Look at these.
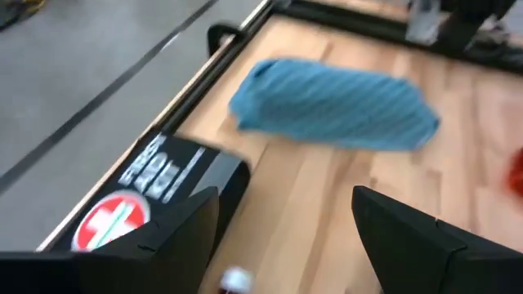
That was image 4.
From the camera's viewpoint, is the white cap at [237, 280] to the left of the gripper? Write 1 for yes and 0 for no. 1
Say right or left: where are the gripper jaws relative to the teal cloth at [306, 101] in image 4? left
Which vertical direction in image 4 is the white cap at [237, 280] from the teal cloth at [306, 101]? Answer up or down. down
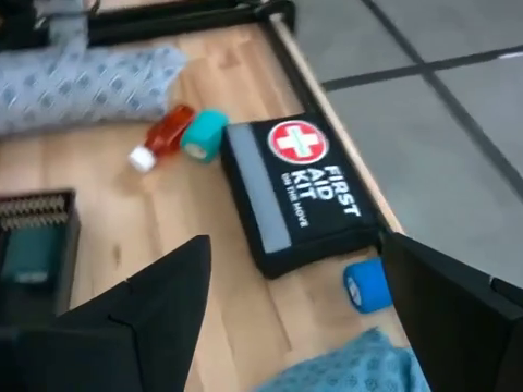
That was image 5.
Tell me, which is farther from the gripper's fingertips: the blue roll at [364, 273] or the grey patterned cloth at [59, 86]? the grey patterned cloth
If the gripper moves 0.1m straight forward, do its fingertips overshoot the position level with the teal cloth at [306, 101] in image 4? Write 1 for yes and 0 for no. 0
